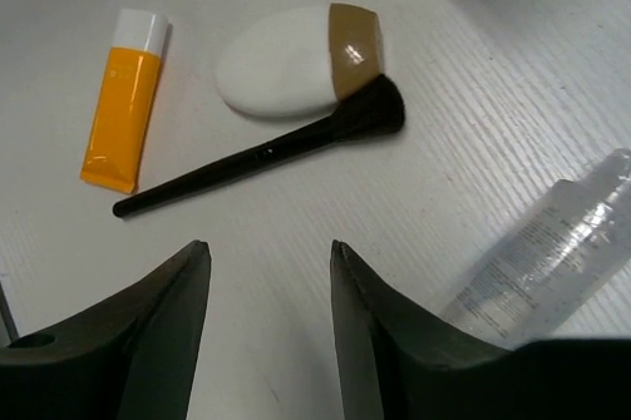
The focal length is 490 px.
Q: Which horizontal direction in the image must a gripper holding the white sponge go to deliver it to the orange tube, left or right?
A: left
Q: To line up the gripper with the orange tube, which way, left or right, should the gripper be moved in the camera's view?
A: left
